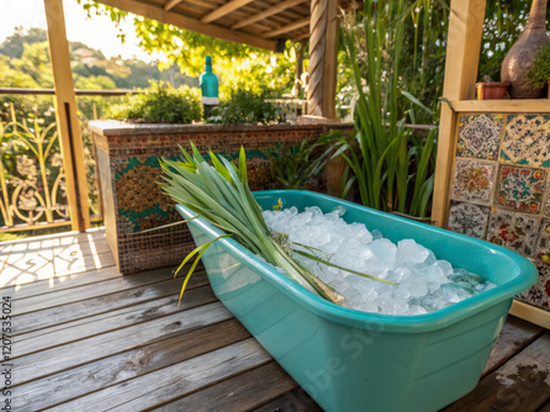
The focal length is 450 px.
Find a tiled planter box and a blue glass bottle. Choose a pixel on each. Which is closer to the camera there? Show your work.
Tiled planter box: at (143, 178), depth ≈ 220.2 cm
Blue glass bottle: at (209, 88), depth ≈ 254.5 cm
Comparison: 220.2 < 254.5
Answer: tiled planter box
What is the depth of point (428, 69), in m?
2.62
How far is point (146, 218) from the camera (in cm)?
224.8
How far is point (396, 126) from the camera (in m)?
2.25
